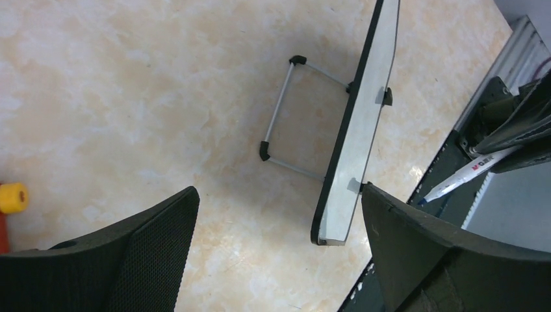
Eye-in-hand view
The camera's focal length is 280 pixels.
How far is the surface at (128, 216) from me, looking through this camera?
301 mm
Depth of the marker near (464, 174) from the viewer?
201 mm
Where along the depth axis is the surface at (52, 160), counting from the camera?
280 mm
How far back from the lens is the surface at (88, 128)?
294 mm
In this picture, how far from the camera is the surface at (140, 206)?
307 mm
